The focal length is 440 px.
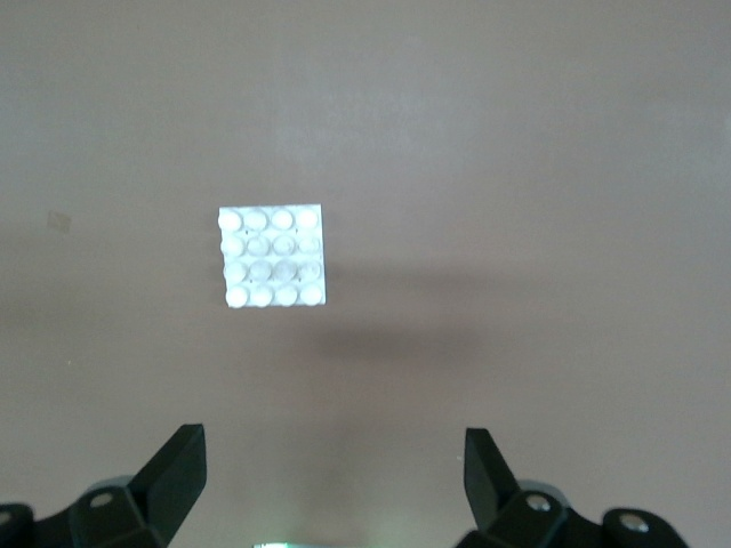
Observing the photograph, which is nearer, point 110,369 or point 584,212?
point 584,212

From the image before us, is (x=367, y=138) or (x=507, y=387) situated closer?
(x=367, y=138)

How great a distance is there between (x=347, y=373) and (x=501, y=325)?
0.22 meters

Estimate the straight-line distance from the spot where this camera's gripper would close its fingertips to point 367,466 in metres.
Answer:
0.51

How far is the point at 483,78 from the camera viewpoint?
52.3 cm

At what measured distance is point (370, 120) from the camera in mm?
535

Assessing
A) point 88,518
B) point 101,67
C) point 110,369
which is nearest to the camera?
point 88,518

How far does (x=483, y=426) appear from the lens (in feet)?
2.01

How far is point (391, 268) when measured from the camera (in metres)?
0.57

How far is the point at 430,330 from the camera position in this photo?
58.7 centimetres

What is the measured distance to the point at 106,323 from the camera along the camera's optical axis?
1.945 feet

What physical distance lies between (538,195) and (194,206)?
1.423ft

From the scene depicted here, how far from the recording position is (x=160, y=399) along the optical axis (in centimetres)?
61.3

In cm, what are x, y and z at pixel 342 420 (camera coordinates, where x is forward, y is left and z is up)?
(61.5, 3.7, -20.2)

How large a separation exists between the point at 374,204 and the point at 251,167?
0.523 ft

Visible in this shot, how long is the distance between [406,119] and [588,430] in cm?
48.9

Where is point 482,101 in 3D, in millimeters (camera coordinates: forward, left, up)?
(528, -137, 210)

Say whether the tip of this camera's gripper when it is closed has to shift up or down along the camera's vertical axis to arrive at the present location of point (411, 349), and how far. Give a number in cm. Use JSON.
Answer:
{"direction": "down", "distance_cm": 3.9}

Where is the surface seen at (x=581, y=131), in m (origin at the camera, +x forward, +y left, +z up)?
(0.533, -0.259, 0.175)

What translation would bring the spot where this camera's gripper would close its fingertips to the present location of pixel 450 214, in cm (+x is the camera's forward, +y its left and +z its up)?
(39.2, -11.4, 13.7)

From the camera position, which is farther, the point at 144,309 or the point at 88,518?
the point at 144,309

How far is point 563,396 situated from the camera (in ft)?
1.97

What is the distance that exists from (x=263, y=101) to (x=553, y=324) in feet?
1.53

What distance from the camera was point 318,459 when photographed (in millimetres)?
628

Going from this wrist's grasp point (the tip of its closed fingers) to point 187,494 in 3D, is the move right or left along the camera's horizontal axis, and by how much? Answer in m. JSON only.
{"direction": "left", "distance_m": 0.045}

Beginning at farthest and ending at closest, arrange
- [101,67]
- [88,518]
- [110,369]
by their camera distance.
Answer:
[110,369] → [101,67] → [88,518]

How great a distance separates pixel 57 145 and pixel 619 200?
706mm
